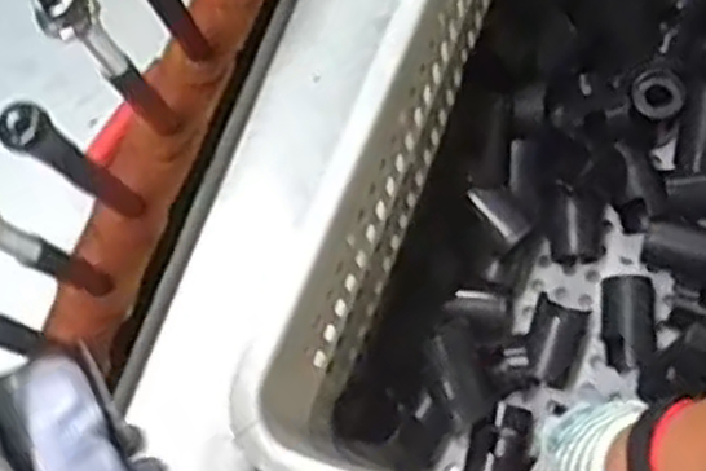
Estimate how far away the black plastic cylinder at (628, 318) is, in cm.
75.0
